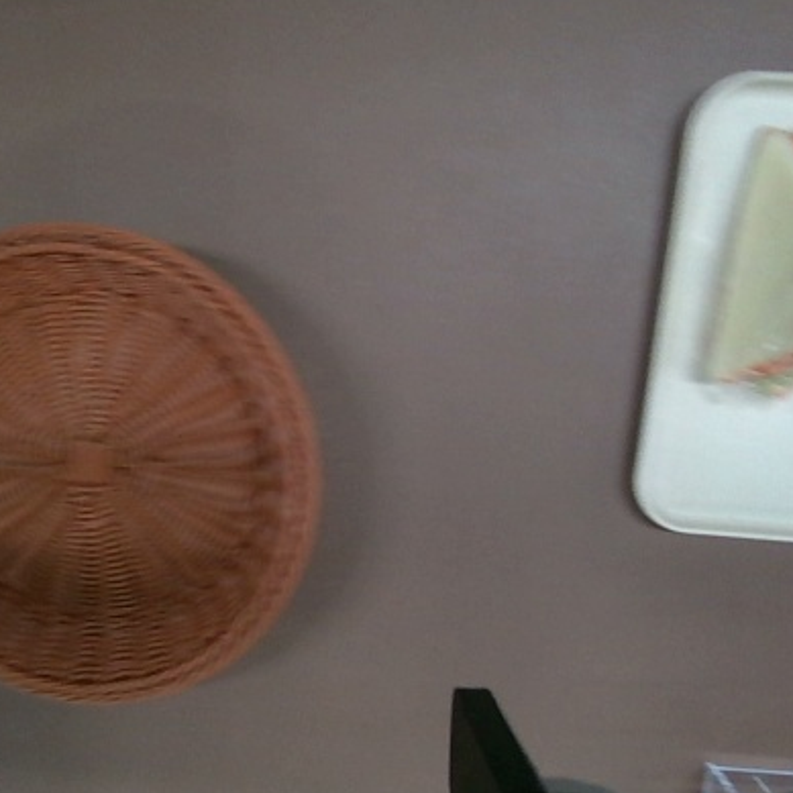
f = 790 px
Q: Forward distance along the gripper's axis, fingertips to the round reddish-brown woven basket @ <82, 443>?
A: 0.354m.
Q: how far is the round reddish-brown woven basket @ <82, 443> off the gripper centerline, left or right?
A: 0.117m to the left.
